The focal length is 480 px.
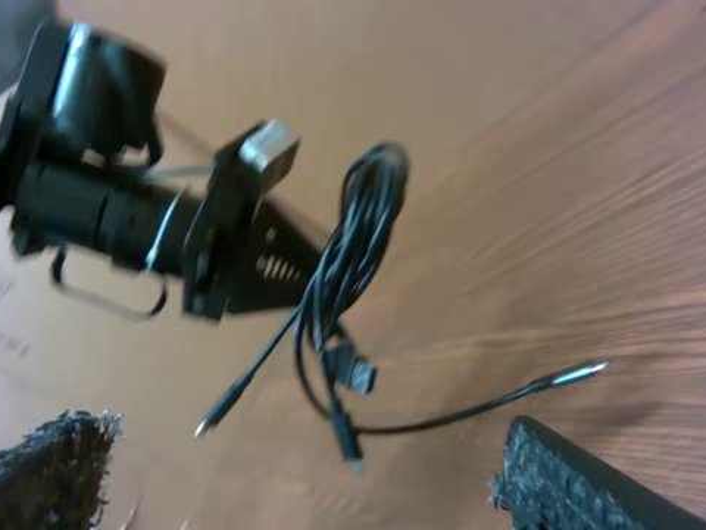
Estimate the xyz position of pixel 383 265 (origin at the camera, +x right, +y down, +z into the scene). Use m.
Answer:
(0.045, 0.001, 0.762)

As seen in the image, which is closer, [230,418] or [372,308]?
[372,308]

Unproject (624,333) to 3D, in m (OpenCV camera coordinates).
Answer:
(0.168, 0.043, 0.312)

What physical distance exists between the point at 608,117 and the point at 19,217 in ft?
1.604

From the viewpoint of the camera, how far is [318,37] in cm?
70.9

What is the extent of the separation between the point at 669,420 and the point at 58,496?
0.924ft

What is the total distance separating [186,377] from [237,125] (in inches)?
20.82

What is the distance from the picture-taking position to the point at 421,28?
2.088 ft

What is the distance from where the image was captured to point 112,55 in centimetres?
24.6

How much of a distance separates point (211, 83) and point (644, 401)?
85.2 cm

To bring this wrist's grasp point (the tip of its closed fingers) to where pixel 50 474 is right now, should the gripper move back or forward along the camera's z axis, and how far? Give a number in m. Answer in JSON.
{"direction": "back", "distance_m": 0.021}

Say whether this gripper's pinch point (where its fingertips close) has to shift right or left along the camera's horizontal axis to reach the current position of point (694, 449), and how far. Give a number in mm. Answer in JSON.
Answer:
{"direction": "right", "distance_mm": 171}

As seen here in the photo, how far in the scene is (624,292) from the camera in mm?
330

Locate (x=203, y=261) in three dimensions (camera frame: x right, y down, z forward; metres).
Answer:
(-0.082, -0.002, 0.254)

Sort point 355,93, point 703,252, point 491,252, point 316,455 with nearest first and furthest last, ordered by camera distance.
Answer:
point 703,252 → point 491,252 → point 316,455 → point 355,93

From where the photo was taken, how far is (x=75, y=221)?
25.4 centimetres

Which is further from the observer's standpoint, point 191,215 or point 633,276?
point 633,276

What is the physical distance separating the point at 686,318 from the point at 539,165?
275mm

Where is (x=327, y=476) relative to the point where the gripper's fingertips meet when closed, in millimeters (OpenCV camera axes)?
(-21, 198, 431)

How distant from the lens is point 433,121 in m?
0.751

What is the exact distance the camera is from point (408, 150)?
81.9 cm

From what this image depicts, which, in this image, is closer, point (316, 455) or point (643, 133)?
point (643, 133)

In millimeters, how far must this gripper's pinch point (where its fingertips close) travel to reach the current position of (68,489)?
44

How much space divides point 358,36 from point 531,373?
0.534 m

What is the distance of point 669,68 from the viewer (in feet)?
1.407

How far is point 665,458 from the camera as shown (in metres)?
0.249

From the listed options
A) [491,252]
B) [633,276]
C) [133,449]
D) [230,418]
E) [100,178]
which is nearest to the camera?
[100,178]
